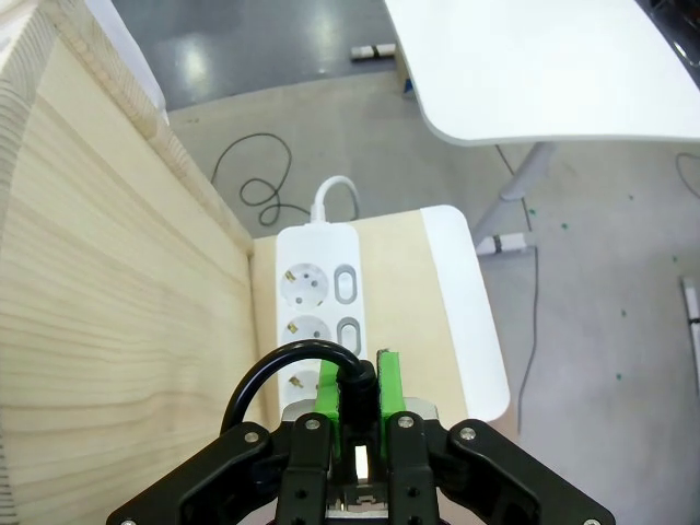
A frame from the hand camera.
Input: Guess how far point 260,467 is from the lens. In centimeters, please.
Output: approx. 9.4 cm
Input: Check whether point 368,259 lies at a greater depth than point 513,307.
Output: no
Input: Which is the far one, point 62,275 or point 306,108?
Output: point 306,108
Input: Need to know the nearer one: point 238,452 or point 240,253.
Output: point 238,452
